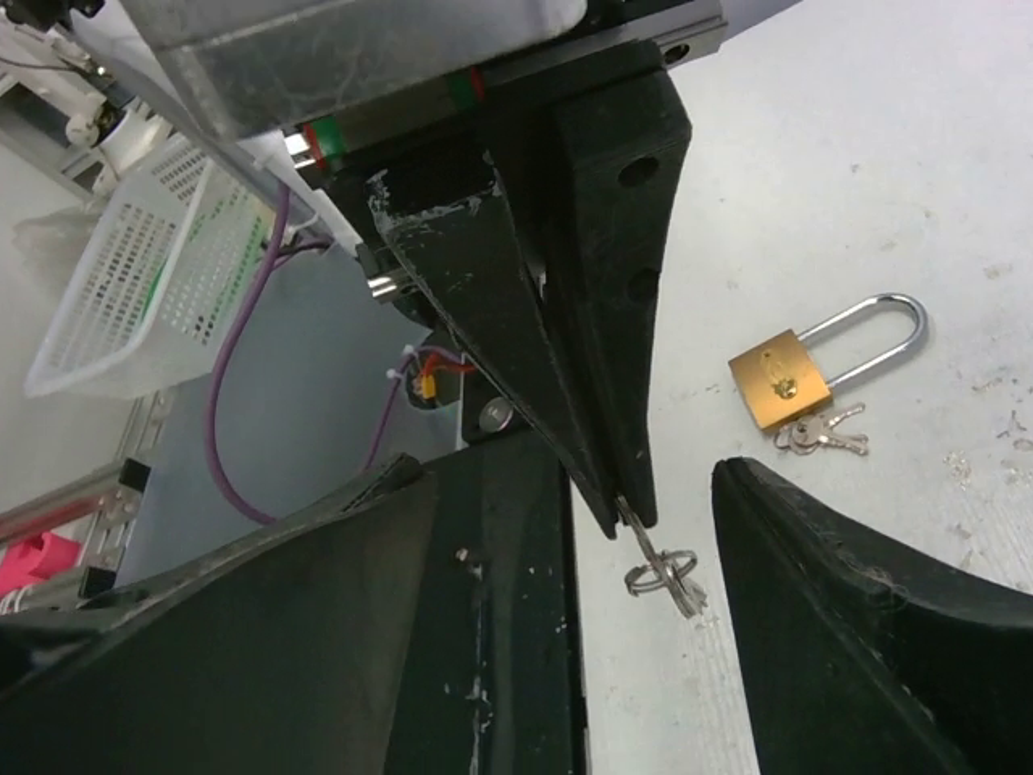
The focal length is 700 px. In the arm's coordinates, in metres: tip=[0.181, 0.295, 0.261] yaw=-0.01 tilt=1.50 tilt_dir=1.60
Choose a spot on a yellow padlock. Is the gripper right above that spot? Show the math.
Yellow padlock: at (785, 388)
Spot straight below the gripper: (828, 701)
Gap right in the image: about 0.011 m (measured parallel to the ground, though from here the point appears left of the landing spot)
Gap up in the image: about 0.171 m
Image right, in the arm's axes = (cos(yaw), sin(yaw)) = (cos(-0.01), sin(-0.01)) = (1.000, -0.010)
Image up, in the arm's axes = (-sin(yaw), cos(yaw)) = (0.010, 1.000)
Move = gap right * image right + gap up * image up = 0.011 * (1.000, -0.010) + 0.171 * (0.010, 1.000) = (0.013, 0.171) m
Goal = tip + move = (0.181, 0.295) + (0.013, 0.171) = (0.194, 0.466) m
Distance to move = sqrt(0.013^2 + 0.171^2) = 0.171 m
Lined up (within 0.02 m)? 0.171 >= 0.02, so no
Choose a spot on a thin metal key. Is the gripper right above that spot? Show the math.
Thin metal key: at (807, 435)
Spot straight below the gripper: (828, 701)
Gap right in the image: about 0.017 m (measured parallel to the ground, though from here the point appears left of the landing spot)
Gap up in the image: about 0.143 m
Image right, in the arm's axes = (cos(yaw), sin(yaw)) = (cos(-0.01), sin(-0.01)) = (1.000, -0.010)
Image up, in the arm's axes = (-sin(yaw), cos(yaw)) = (0.010, 1.000)
Move = gap right * image right + gap up * image up = 0.017 * (1.000, -0.010) + 0.143 * (0.010, 1.000) = (0.018, 0.143) m
Goal = tip + move = (0.181, 0.295) + (0.018, 0.143) = (0.199, 0.438) m
Distance to move = sqrt(0.018^2 + 0.143^2) = 0.144 m
Lined up (within 0.02 m)? 0.144 >= 0.02, so no
